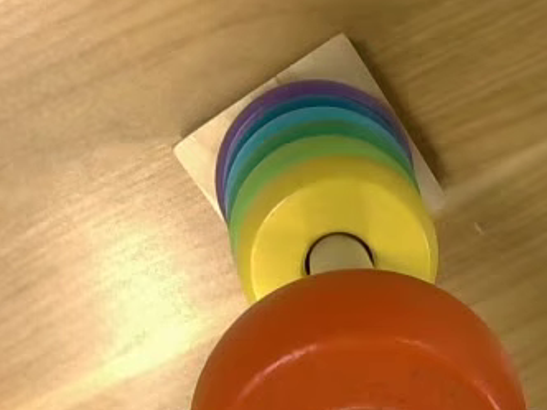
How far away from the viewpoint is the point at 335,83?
0.252 meters

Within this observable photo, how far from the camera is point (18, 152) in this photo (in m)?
0.287

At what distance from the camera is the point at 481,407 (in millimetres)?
78

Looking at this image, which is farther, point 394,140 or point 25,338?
point 25,338

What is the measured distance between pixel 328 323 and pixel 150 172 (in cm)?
22.0

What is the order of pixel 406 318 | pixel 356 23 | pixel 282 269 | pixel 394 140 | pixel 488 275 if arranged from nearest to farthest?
pixel 406 318 → pixel 282 269 → pixel 394 140 → pixel 356 23 → pixel 488 275

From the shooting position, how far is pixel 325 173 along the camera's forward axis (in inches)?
6.42

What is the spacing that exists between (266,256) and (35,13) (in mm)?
170

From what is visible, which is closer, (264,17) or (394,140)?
(394,140)

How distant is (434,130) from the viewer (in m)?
0.283

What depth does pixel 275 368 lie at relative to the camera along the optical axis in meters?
0.078

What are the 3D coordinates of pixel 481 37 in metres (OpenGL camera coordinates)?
(0.091, 0.073, -0.274)

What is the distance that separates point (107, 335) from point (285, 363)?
0.794ft

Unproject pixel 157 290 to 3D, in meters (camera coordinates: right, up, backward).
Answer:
(-0.052, -0.039, -0.299)

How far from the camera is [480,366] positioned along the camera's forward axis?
0.078 meters

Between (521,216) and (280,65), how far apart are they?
0.130m

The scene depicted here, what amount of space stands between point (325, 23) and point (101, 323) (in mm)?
167

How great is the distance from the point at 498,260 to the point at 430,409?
23.4cm

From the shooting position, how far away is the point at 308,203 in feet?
0.534

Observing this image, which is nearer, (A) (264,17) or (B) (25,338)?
(A) (264,17)

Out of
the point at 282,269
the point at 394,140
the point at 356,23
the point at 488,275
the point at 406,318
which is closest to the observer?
the point at 406,318

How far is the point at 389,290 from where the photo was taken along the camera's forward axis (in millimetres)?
83

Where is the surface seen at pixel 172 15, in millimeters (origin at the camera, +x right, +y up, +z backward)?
(-41, 78, -275)
